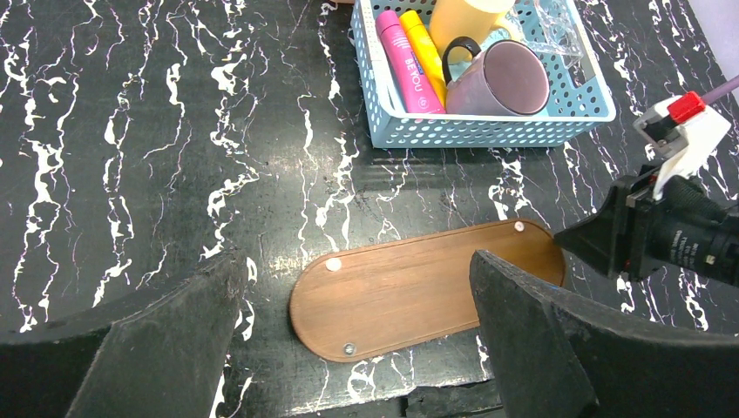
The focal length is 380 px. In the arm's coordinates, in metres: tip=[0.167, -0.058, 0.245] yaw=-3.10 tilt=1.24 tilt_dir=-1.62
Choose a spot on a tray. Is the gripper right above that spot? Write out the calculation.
Tray: at (410, 292)
Spot straight below the gripper: (299, 309)
Error right in the image ≈ 0.104 m
Error up in the image ≈ 0.019 m
Image right, in the arm's axes = (cos(yaw), sin(yaw)) = (cos(-3.10), sin(-3.10)) = (-0.999, -0.042)
Image up, in the arm's axes = (-sin(yaw), cos(yaw)) = (0.042, -0.999)
Move = error right × image right + error up × image up = 0.104 × (-0.999, -0.042) + 0.019 × (0.042, -0.999) = (-0.103, -0.023) m
Goal = tip + move = (0.167, -0.058) + (-0.103, -0.023) = (0.064, -0.081) m
Length of the move = √((-0.103)² + (-0.023)²) = 0.106 m
Lined up (within 0.02 m)? 0.106 ≥ 0.02, so no
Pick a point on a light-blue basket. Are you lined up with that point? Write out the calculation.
Light-blue basket: at (488, 131)
Spot straight below the gripper: (299, 309)
Error right in the image ≈ 0.195 m
Error up in the image ≈ 0.197 m
Image right, in the arm's axes = (cos(yaw), sin(yaw)) = (cos(-3.10), sin(-3.10)) = (-0.999, -0.042)
Image up, in the arm's axes = (-sin(yaw), cos(yaw)) = (0.042, -0.999)
Move = error right × image right + error up × image up = 0.195 × (-0.999, -0.042) + 0.197 × (0.042, -0.999) = (-0.187, -0.205) m
Goal = tip + move = (0.167, -0.058) + (-0.187, -0.205) = (-0.020, -0.263) m
Length of the move = √((-0.187)² + (-0.205)²) = 0.277 m
Lined up (within 0.02 m)? 0.277 ≥ 0.02, so no
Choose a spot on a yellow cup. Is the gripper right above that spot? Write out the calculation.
Yellow cup: at (466, 17)
Spot straight below the gripper: (299, 309)
Error right in the image ≈ 0.160 m
Error up in the image ≈ 0.318 m
Image right, in the arm's axes = (cos(yaw), sin(yaw)) = (cos(-3.10), sin(-3.10)) = (-0.999, -0.042)
Image up, in the arm's axes = (-sin(yaw), cos(yaw)) = (0.042, -0.999)
Move = error right × image right + error up × image up = 0.160 × (-0.999, -0.042) + 0.318 × (0.042, -0.999) = (-0.146, -0.324) m
Goal = tip + move = (0.167, -0.058) + (-0.146, -0.324) = (0.021, -0.382) m
Length of the move = √((-0.146)² + (-0.324)²) = 0.355 m
Lined up (within 0.02 m)? 0.355 ≥ 0.02, so no
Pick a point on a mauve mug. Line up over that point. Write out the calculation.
Mauve mug: at (510, 78)
Spot straight below the gripper: (299, 309)
Error right in the image ≈ 0.205 m
Error up in the image ≈ 0.243 m
Image right, in the arm's axes = (cos(yaw), sin(yaw)) = (cos(-3.10), sin(-3.10)) = (-0.999, -0.042)
Image up, in the arm's axes = (-sin(yaw), cos(yaw)) = (0.042, -0.999)
Move = error right × image right + error up × image up = 0.205 × (-0.999, -0.042) + 0.243 × (0.042, -0.999) = (-0.195, -0.251) m
Goal = tip + move = (0.167, -0.058) + (-0.195, -0.251) = (-0.028, -0.309) m
Length of the move = √((-0.195)² + (-0.251)²) = 0.318 m
Lined up before the move (within 0.02 m)? 0.318 ≥ 0.02, so no
